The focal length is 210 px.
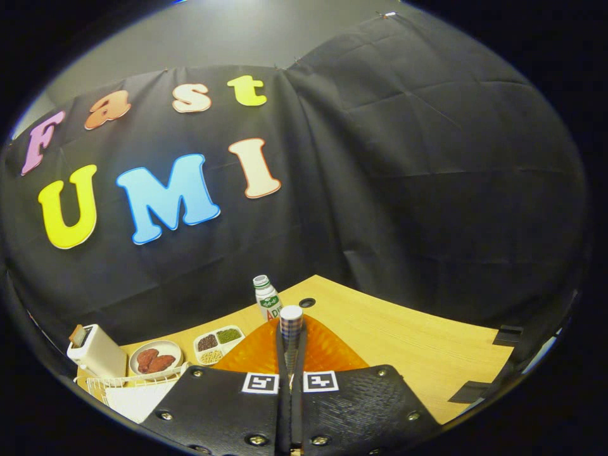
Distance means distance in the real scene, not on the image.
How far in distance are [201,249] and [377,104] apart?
94.8cm

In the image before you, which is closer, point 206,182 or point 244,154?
point 206,182

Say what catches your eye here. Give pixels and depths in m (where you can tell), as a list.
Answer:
- bottle (267, 296): 0.449 m
- table (422, 342): 0.333 m
- rack (130, 382)
- spoon (291, 320): 0.107 m

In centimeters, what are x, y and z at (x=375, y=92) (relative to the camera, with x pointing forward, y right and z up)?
(63.3, 29.8, 63.6)

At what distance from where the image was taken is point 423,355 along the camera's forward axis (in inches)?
11.49

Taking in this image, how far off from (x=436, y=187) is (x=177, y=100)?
110.1 cm

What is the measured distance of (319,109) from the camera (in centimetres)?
83.5

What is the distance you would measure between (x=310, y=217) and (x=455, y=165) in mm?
678

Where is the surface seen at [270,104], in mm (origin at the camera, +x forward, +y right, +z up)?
(850, -156, 708)

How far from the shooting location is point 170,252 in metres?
0.623

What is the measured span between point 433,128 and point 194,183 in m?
0.897

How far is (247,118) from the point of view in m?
0.793

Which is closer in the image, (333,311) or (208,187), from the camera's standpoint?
(333,311)

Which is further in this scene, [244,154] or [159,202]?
[244,154]

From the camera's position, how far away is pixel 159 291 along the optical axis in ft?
1.917

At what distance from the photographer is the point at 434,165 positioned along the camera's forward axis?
0.593 meters

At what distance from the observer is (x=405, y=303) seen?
0.842 metres

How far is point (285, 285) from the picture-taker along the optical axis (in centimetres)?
89.9
